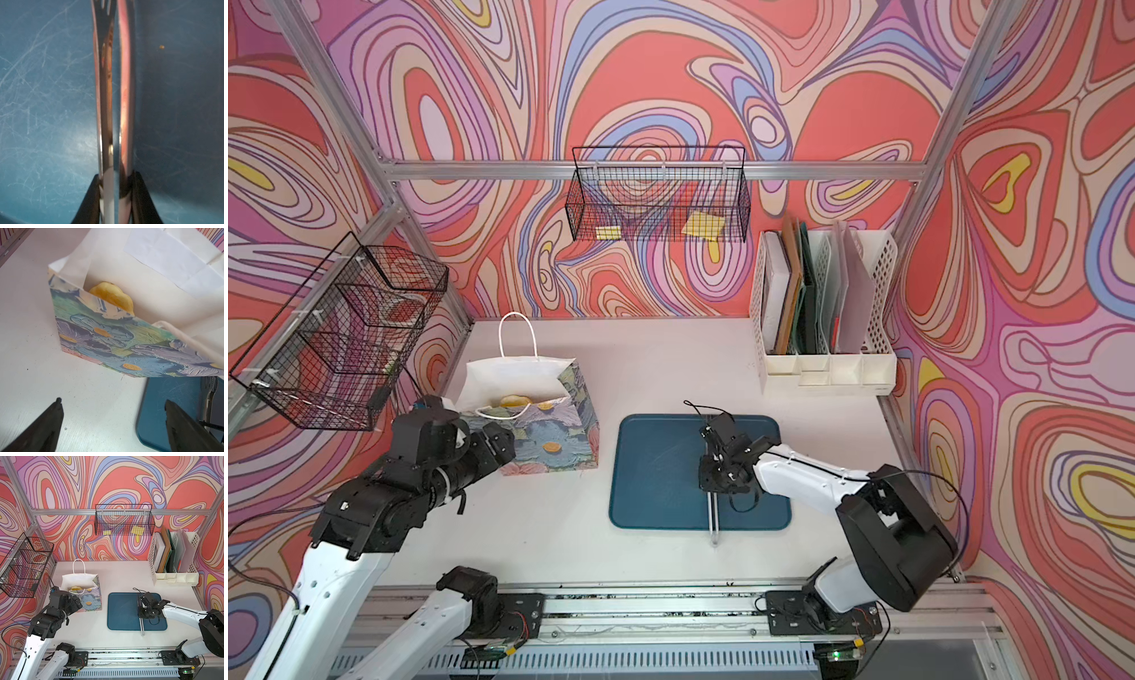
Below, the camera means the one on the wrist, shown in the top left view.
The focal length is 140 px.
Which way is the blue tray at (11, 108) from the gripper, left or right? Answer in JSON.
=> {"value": "left"}
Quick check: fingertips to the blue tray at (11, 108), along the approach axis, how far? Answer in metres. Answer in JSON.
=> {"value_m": 0.046}
